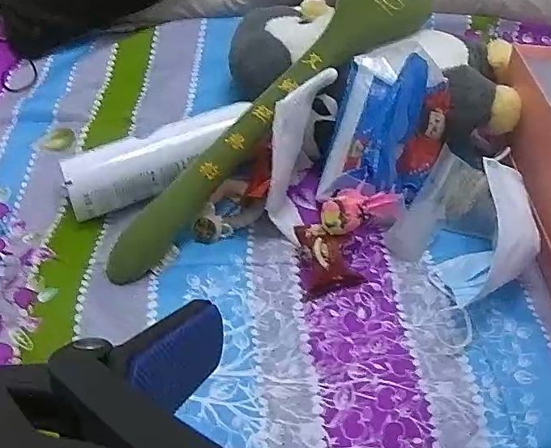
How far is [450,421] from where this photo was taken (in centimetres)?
40.1

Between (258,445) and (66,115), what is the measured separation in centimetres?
41.9

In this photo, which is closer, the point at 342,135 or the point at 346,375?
the point at 346,375

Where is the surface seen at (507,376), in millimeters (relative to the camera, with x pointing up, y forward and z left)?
(-118, 423, -169)

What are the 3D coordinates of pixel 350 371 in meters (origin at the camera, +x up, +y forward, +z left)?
(-0.108, 0.433, -0.052)

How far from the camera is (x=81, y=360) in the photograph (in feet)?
0.316

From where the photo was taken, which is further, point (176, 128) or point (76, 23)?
point (76, 23)

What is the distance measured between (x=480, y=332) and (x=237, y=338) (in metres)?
0.189

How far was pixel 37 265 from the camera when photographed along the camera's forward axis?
484mm

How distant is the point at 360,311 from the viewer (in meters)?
0.478

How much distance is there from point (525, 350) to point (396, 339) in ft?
0.333

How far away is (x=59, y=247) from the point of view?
510 millimetres

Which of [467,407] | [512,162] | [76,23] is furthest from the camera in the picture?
[76,23]

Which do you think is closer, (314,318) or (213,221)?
(314,318)

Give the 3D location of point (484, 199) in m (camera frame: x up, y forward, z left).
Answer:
(0.022, 0.531, -0.189)

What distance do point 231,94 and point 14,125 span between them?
0.253 metres

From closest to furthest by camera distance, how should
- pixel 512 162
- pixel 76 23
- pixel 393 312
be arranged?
pixel 393 312, pixel 512 162, pixel 76 23

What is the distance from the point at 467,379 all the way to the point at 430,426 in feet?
0.163

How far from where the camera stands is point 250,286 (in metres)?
0.496

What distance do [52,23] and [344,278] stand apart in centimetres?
50.7

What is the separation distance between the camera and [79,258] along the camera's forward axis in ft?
1.662

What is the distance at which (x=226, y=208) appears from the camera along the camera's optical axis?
54.4cm

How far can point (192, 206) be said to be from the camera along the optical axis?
0.516 metres
